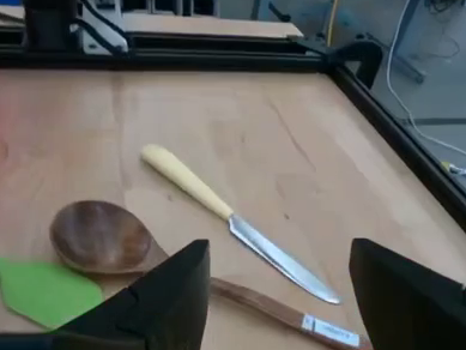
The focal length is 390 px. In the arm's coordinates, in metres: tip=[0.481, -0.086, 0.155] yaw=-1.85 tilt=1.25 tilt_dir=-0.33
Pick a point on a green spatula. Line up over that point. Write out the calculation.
Green spatula: at (24, 284)
Where the gripper would land: below the picture
Gap right in the picture: about -0.131 m
Gap up in the picture: about 0.081 m
Picture right, in the arm's axes = (cos(yaw), sin(yaw)) = (cos(-1.85), sin(-1.85)) = (-0.276, -0.961)
Picture up, in the arm's axes = (-sin(yaw), cos(yaw)) = (0.961, -0.276)
Move = gap right * picture right + gap up * picture up = -0.131 * (-0.276, -0.961) + 0.081 * (0.961, -0.276) = (0.114, 0.104) m
New position = tip + move = (0.481, -0.086) + (0.114, 0.104) = (0.595, 0.018) m
Distance to move = sqrt(0.114^2 + 0.104^2) = 0.154 m
Lined up already (within 0.02 m)? 0.154 >= 0.02, so no
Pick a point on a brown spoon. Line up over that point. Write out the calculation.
Brown spoon: at (102, 236)
Where the gripper would land: below the picture
Gap right in the picture: about -0.090 m
Gap up in the picture: about 0.116 m
Picture right, in the arm's axes = (cos(yaw), sin(yaw)) = (cos(-1.85), sin(-1.85)) = (-0.276, -0.961)
Picture up, in the arm's axes = (-sin(yaw), cos(yaw)) = (0.961, -0.276)
Move = gap right * picture right + gap up * picture up = -0.090 * (-0.276, -0.961) + 0.116 * (0.961, -0.276) = (0.136, 0.054) m
New position = tip + move = (0.481, -0.086) + (0.136, 0.054) = (0.617, -0.032) m
Distance to move = sqrt(0.136^2 + 0.054^2) = 0.146 m
Lined up already (within 0.02 m)? 0.146 >= 0.02, so no
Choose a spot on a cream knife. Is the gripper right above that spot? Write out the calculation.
Cream knife: at (193, 185)
Where the gripper would land: below the picture
Gap right in the picture: about -0.034 m
Gap up in the picture: about 0.188 m
Picture right, in the arm's axes = (cos(yaw), sin(yaw)) = (cos(-1.85), sin(-1.85)) = (-0.276, -0.961)
Picture up, in the arm's axes = (-sin(yaw), cos(yaw)) = (0.961, -0.276)
Move = gap right * picture right + gap up * picture up = -0.034 * (-0.276, -0.961) + 0.188 * (0.961, -0.276) = (0.190, -0.019) m
New position = tip + move = (0.481, -0.086) + (0.190, -0.019) = (0.671, -0.105) m
Distance to move = sqrt(0.190^2 + (-0.019)^2) = 0.191 m
Lined up (within 0.02 m)? 0.191 >= 0.02, so no
